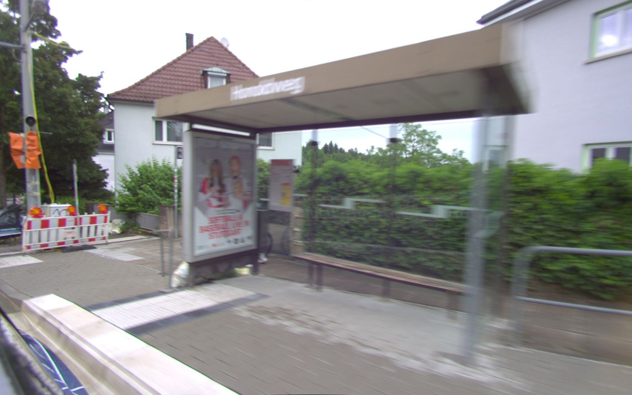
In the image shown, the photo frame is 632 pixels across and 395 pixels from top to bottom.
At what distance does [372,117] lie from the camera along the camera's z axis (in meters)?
4.36

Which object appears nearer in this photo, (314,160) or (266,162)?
(314,160)

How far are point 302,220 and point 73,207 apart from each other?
16.8 meters

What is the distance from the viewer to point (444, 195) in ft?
18.8

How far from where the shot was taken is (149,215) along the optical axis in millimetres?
12668

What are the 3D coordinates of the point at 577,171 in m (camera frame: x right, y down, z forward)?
(3.93, -0.36, 4.84)

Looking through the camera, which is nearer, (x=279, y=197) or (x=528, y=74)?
(x=528, y=74)

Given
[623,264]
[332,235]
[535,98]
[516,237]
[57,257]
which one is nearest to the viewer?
[535,98]

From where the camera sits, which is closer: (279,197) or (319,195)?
(279,197)

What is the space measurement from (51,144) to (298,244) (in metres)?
11.7

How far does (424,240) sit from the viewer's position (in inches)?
239

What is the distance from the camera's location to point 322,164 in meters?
7.21

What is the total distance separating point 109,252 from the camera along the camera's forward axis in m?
9.19

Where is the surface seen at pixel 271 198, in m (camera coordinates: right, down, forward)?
(-0.66, 0.03, 5.48)

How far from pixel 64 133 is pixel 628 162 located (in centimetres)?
1632

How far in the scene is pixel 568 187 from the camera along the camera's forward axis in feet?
15.8

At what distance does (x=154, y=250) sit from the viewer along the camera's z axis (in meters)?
9.40

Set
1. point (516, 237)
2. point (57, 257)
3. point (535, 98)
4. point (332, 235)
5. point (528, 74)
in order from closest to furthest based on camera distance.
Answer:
point (528, 74) → point (535, 98) → point (516, 237) → point (332, 235) → point (57, 257)

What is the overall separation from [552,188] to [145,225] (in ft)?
42.8

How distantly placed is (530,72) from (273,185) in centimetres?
387

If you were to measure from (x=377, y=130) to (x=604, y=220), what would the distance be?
3.36m

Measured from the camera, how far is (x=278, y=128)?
545cm

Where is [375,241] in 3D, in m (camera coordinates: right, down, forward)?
(1.29, 0.88, 6.57)
